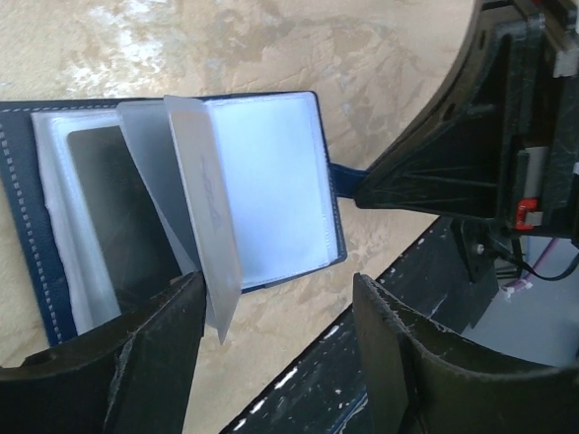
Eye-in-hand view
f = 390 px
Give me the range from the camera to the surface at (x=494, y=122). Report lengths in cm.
17.0
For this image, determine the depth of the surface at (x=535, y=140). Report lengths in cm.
16.1
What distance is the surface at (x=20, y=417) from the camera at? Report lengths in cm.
5.1
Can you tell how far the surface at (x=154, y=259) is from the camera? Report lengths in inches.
6.8
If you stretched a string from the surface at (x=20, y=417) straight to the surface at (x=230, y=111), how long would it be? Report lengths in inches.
6.1
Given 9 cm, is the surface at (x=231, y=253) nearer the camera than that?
No.
